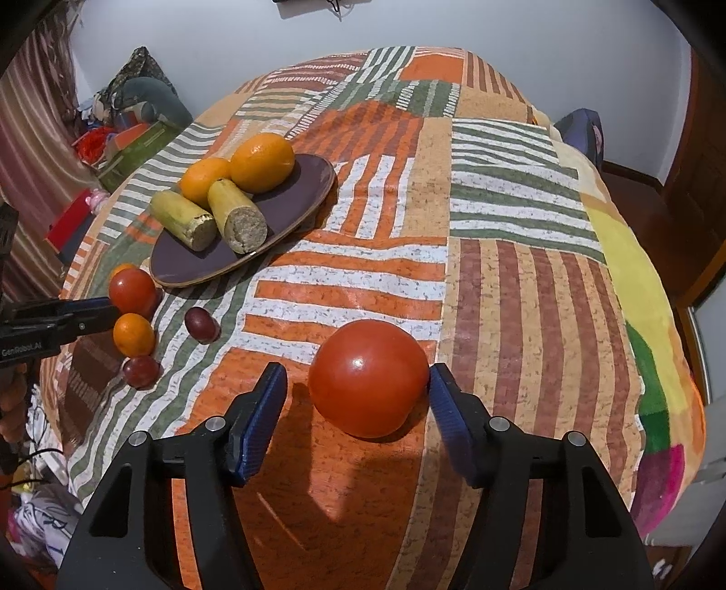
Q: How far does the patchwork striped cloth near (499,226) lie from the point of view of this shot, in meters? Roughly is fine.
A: 0.17 m
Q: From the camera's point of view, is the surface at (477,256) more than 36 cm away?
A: no
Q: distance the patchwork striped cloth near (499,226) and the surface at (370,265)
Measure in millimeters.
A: 97 mm
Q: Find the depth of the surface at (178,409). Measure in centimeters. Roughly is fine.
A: 12 cm
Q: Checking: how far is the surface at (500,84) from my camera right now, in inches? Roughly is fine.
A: 14 in
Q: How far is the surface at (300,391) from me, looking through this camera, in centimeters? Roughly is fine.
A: 13 cm
